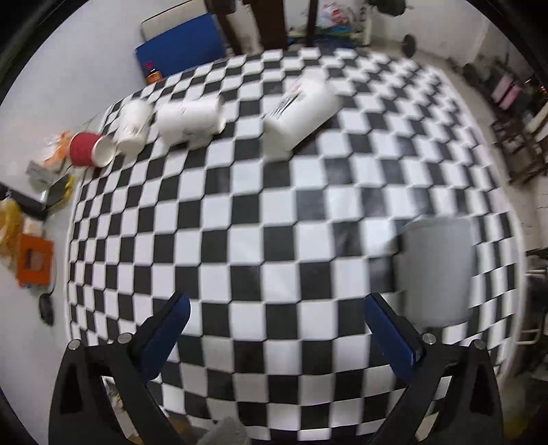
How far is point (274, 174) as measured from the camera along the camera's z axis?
0.252 m

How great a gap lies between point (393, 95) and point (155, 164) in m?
0.414

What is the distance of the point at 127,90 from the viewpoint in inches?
25.68

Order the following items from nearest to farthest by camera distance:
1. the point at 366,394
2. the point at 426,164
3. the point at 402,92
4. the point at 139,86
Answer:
the point at 366,394 < the point at 426,164 < the point at 402,92 < the point at 139,86

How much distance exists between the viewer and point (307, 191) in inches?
9.48

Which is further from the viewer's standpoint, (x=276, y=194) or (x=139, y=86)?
(x=139, y=86)

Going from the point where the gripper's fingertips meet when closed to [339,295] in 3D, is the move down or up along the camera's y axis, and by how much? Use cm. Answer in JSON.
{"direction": "down", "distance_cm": 3.2}

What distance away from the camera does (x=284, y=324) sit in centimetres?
20.9

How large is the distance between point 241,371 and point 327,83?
0.435m

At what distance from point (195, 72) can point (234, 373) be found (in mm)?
550

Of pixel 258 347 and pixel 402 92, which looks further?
pixel 402 92

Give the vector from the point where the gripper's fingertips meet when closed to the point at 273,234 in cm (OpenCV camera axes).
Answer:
(-0.3, -3.3, 10.4)

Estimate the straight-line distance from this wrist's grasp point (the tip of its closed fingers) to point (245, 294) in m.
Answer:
0.103

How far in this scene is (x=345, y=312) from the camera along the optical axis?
203 mm

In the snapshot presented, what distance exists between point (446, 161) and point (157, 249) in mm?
435

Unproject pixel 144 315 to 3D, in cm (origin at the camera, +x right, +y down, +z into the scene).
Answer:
(-18.0, 11.3, 23.0)

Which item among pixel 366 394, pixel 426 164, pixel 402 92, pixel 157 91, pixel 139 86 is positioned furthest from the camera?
pixel 139 86

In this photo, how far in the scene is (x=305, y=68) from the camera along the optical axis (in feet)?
0.980

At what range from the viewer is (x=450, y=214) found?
0.209 metres

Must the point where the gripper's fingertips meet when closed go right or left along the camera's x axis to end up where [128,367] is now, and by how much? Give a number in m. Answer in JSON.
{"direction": "left", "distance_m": 0.050}

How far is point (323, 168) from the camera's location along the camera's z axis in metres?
0.246

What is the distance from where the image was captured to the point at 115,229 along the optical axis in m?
0.269

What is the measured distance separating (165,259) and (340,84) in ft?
1.253

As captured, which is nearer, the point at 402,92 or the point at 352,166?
the point at 352,166

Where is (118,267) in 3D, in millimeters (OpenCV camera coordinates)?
(-241, 54, 252)

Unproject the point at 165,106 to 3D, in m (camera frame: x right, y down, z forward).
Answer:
(-0.158, -0.178, 0.229)

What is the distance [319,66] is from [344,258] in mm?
348
